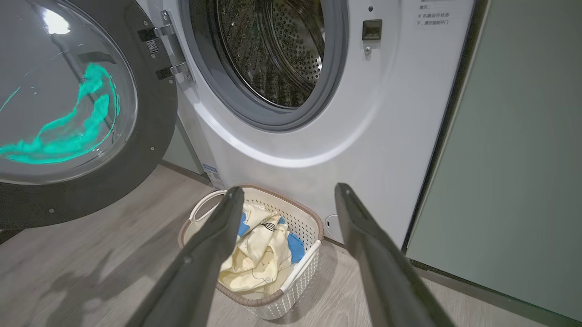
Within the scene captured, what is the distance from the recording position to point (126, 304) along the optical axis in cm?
51.3

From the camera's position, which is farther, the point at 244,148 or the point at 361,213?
the point at 244,148

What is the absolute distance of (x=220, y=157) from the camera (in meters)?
0.607

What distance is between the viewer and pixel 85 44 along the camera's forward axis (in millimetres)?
337

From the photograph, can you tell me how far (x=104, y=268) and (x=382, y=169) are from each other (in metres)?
0.788

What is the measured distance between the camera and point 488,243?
0.320 meters

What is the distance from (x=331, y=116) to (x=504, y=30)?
218 millimetres

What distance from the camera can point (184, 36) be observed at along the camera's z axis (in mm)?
426

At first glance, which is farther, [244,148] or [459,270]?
[244,148]

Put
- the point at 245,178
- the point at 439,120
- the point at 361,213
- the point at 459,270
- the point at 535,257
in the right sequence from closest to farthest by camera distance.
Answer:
the point at 361,213, the point at 439,120, the point at 535,257, the point at 459,270, the point at 245,178

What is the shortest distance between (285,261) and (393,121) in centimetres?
36.9

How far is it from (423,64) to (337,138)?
0.543ft

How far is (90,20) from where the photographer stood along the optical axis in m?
0.329

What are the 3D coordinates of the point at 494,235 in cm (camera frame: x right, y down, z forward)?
(29.3, 10.3, 30.7)

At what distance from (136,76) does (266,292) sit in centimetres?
47.9

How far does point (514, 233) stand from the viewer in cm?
28.9

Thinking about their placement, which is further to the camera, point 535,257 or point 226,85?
point 226,85

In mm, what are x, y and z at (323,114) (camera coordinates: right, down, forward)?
(55, -81, 365)

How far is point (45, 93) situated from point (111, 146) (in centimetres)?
12.2

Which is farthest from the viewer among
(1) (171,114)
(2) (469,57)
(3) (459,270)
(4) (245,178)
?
(4) (245,178)

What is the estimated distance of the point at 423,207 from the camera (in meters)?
0.345

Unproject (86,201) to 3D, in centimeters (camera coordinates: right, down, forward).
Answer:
(-38.3, 7.0, 40.6)

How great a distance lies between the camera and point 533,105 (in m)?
0.203
